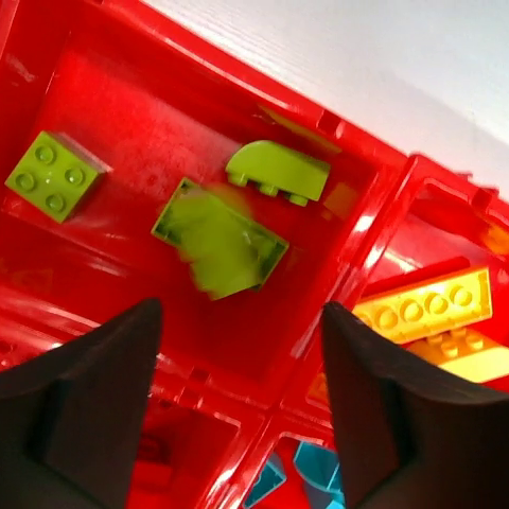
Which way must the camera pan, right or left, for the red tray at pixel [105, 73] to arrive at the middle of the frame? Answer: left
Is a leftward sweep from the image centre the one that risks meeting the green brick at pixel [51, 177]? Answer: yes
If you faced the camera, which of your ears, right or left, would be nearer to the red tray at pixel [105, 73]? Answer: right
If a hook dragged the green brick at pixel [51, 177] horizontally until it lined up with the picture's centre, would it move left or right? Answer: right
